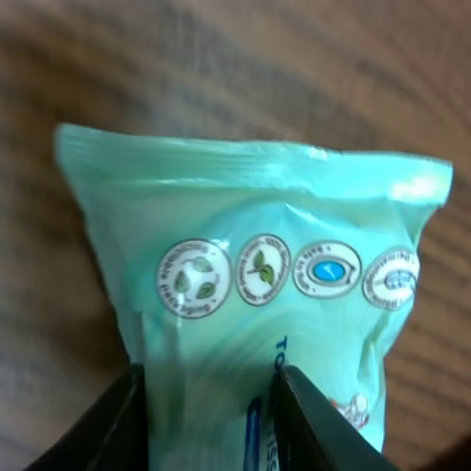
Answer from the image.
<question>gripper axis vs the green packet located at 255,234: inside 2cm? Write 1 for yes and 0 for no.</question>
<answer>0</answer>
